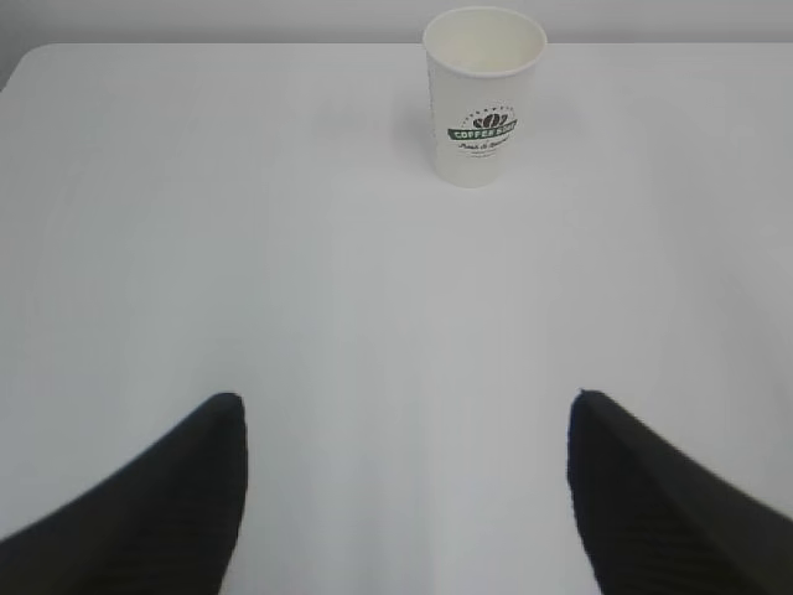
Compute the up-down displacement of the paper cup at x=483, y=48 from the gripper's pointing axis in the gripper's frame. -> up by 68 millimeters
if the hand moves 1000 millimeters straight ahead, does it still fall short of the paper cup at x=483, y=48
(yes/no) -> no
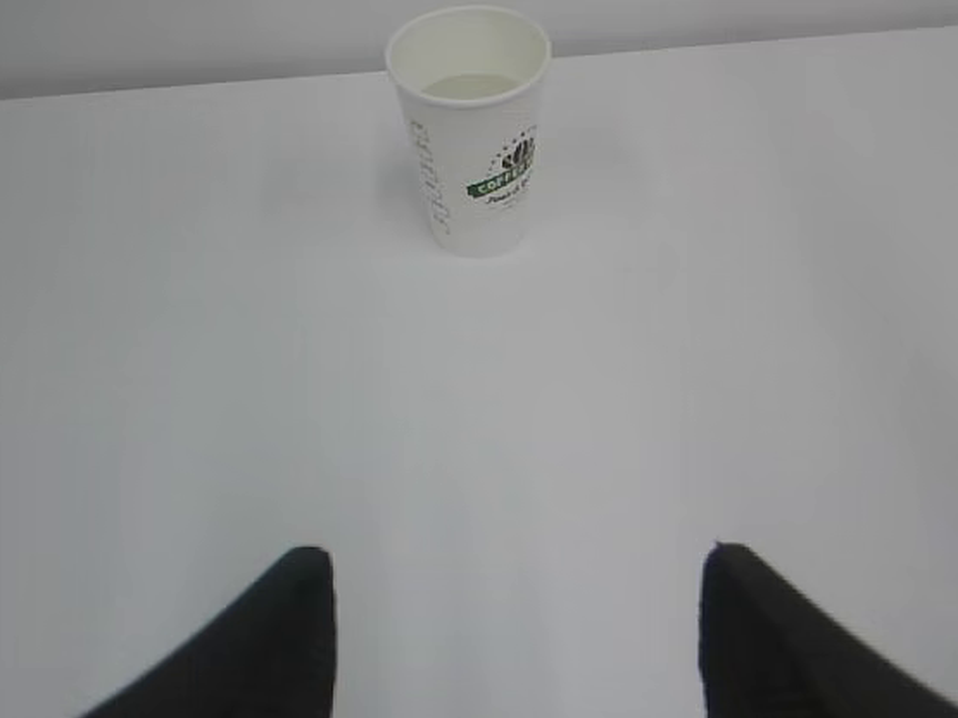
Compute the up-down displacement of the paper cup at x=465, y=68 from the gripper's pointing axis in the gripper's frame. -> up by 68 millimeters
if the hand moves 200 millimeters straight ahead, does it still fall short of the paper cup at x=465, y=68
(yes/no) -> yes
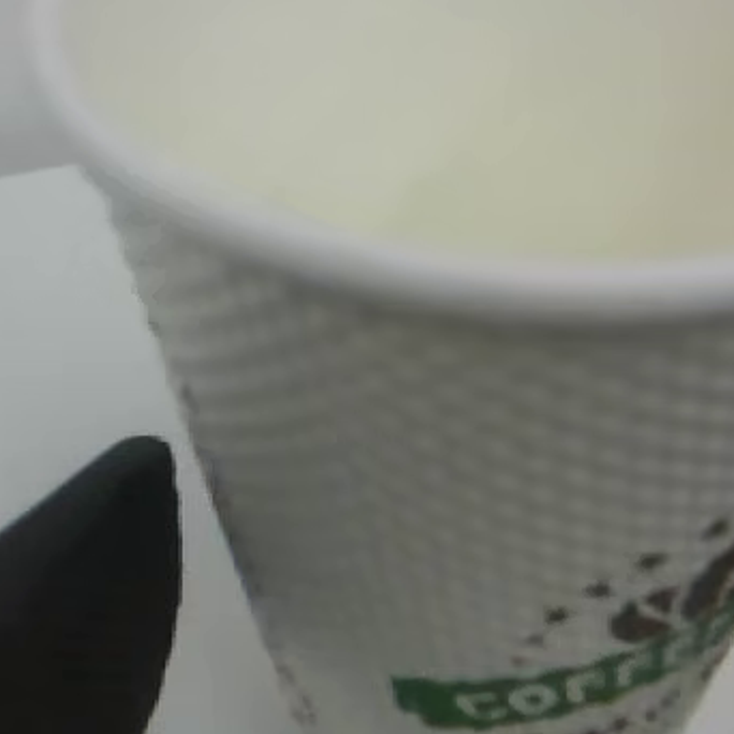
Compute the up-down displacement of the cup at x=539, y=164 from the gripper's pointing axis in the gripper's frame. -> up by 28 millimeters
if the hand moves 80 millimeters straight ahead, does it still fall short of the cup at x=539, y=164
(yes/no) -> no
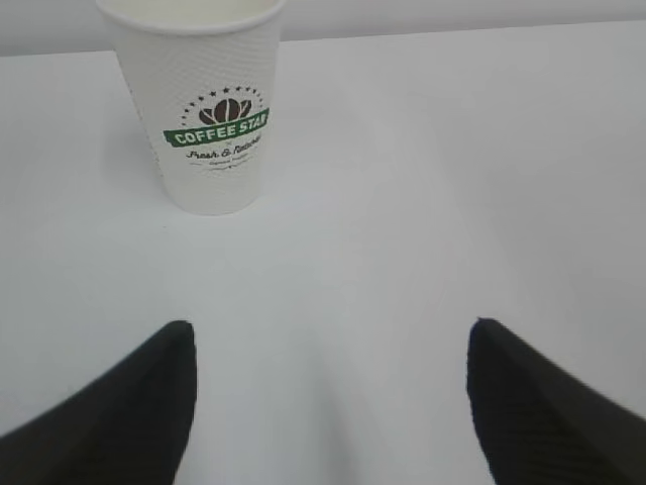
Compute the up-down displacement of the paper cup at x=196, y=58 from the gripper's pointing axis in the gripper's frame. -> up by 63 millimeters
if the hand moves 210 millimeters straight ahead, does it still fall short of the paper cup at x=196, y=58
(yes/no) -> no
